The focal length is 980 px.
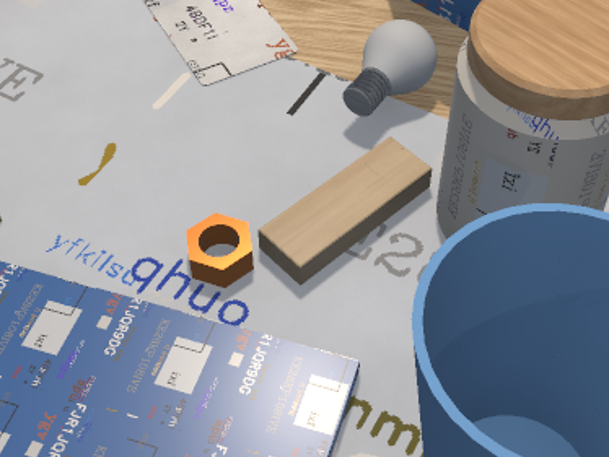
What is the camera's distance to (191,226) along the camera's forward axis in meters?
0.429

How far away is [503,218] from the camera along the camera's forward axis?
29.1 centimetres

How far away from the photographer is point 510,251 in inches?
11.92

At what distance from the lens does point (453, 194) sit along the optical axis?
0.392 metres

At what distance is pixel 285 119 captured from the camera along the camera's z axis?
468 millimetres

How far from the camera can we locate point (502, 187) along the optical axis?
1.192 ft

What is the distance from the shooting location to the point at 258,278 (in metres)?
0.412
